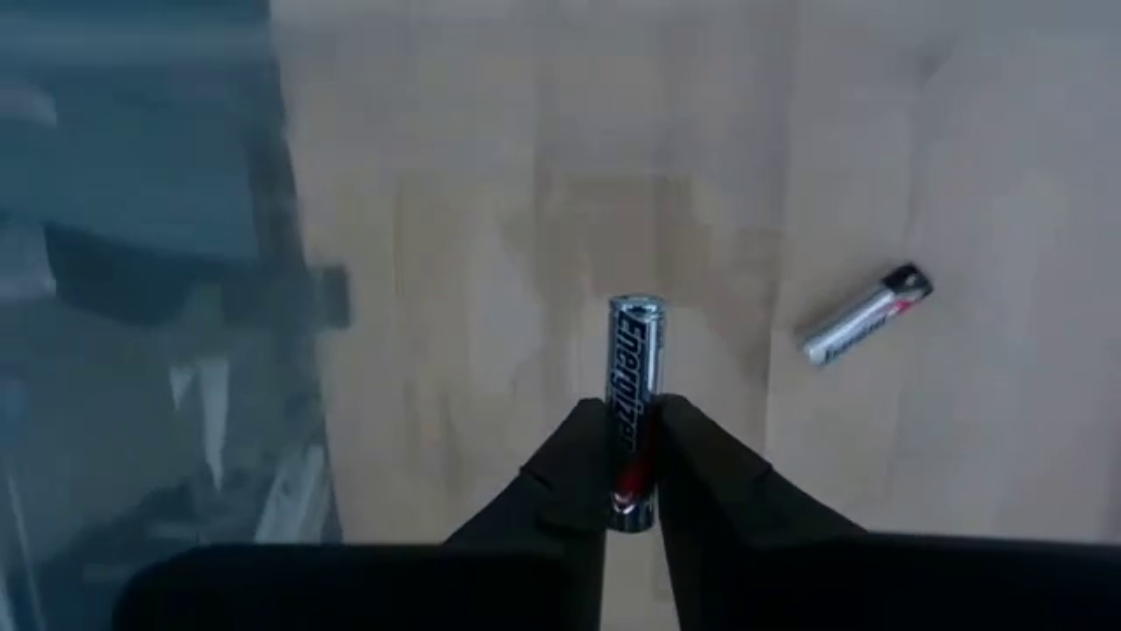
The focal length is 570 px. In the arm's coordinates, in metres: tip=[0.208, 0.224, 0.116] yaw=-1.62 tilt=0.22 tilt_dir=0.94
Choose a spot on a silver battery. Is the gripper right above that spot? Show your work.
Silver battery: at (633, 379)
Spot straight below the gripper: (647, 295)
Error right in the image ≈ 0.003 m
Error up in the image ≈ 0.012 m, after correcting for the viewing angle (in raw pixels, the point is below the landing spot)
Image right, in the arm's axes = (cos(yaw), sin(yaw)) = (cos(-1.62), sin(-1.62)) = (-0.049, -0.999)
Image up, in the arm's axes = (-sin(yaw), cos(yaw)) = (0.999, -0.049)
Move = error right · image right + error up · image up = 0.003 · (-0.049, -0.999) + 0.012 · (0.999, -0.049) = (0.012, -0.004) m
Target = tip + move = (0.208, 0.224) + (0.012, -0.004) = (0.220, 0.220) m
Distance to move = √(0.012² + (-0.004)²) = 0.013 m
Lined up (within 0.02 m)? 0.013 < 0.02, so yes
